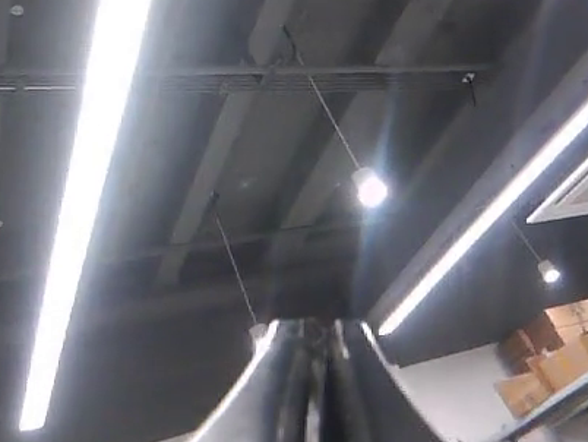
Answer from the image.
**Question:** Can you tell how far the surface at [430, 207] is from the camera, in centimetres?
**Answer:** In this image, the depth of the surface at [430, 207] is roughly 367.7 centimetres.

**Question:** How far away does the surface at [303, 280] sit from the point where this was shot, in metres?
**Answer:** In camera coordinates, the surface at [303, 280] has a depth of 4.114 metres.

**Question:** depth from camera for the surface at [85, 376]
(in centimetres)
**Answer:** The surface at [85, 376] has a depth from the camera of 364.8 centimetres.

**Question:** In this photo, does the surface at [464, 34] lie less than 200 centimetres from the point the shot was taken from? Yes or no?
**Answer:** no

